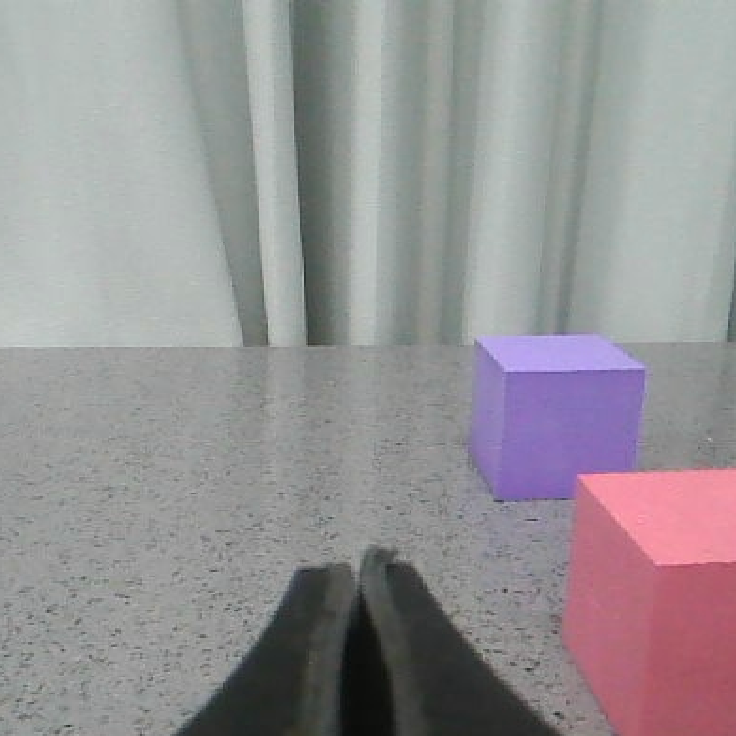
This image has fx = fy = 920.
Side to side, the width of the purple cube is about 7.6 centimeters.
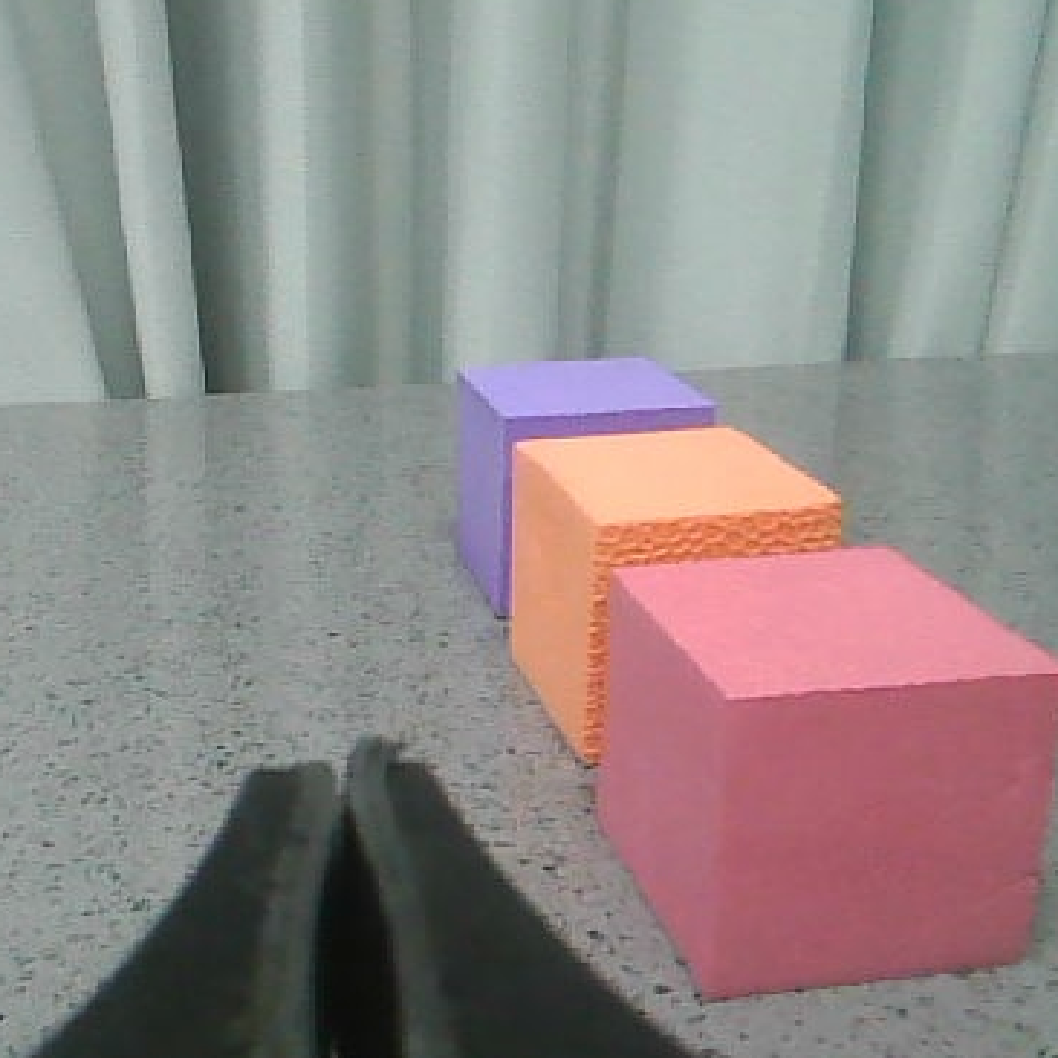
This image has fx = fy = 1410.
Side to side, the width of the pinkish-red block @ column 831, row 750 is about 8.4 centimeters.
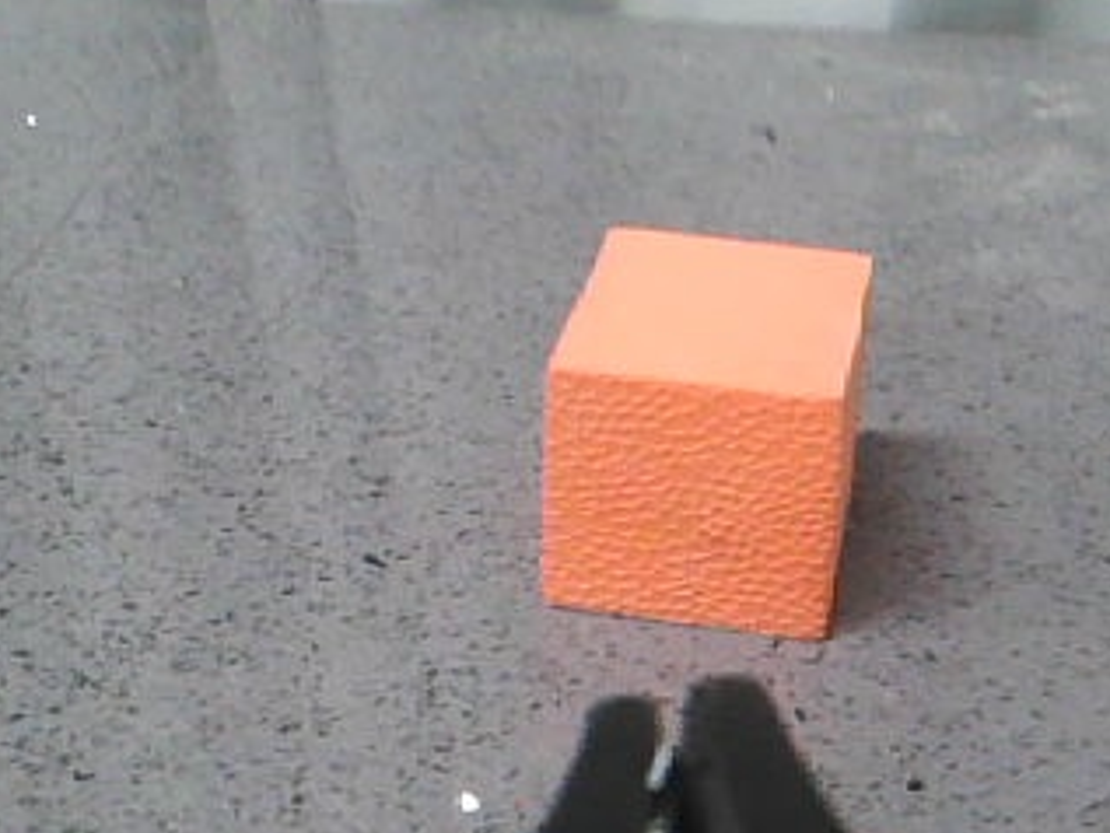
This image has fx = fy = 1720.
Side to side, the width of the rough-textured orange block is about 6.0 centimeters.
